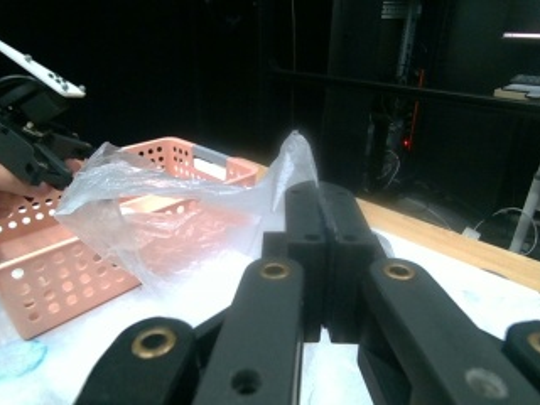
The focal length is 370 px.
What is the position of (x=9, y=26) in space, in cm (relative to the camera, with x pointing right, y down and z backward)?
(-60.6, -41.1, -87.7)

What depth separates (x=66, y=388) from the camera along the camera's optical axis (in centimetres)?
27.9

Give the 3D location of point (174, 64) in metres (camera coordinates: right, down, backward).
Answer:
(-0.313, -0.455, -1.225)

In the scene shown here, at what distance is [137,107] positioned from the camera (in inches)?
45.96

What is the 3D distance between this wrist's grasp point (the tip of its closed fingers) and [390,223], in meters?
0.438

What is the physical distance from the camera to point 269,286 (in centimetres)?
6.8

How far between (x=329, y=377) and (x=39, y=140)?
0.329m

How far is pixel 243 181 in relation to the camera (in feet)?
1.431

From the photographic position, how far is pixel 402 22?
1.792 meters

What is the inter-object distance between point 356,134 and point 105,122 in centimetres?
103.9

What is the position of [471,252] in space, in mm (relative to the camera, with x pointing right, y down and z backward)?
(256, 63, -453)

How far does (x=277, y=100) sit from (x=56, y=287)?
4.209ft

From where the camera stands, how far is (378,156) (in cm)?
190.3

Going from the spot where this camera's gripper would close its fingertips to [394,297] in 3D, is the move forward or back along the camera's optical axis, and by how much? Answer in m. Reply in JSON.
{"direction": "back", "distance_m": 0.048}

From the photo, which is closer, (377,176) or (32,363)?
(32,363)

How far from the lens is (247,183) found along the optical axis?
1.452ft

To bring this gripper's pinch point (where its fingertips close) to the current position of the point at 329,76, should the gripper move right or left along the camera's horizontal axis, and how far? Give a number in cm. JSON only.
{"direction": "right", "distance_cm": 19.2}

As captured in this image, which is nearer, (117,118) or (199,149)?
(199,149)

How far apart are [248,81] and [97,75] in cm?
56.6

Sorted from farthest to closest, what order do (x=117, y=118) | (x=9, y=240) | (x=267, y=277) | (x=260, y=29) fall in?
(x=260, y=29) > (x=117, y=118) > (x=9, y=240) > (x=267, y=277)

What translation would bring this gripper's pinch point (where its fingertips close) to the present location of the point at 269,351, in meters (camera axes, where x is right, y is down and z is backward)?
(-0.014, 0.015, 0.059)

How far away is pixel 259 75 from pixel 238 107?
0.146 m

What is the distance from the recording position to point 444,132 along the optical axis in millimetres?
1775

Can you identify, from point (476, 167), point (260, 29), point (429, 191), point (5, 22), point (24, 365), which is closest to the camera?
point (24, 365)

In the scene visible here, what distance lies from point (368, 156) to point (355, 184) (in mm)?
203

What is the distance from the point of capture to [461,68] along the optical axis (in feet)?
5.706

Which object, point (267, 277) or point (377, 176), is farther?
point (377, 176)
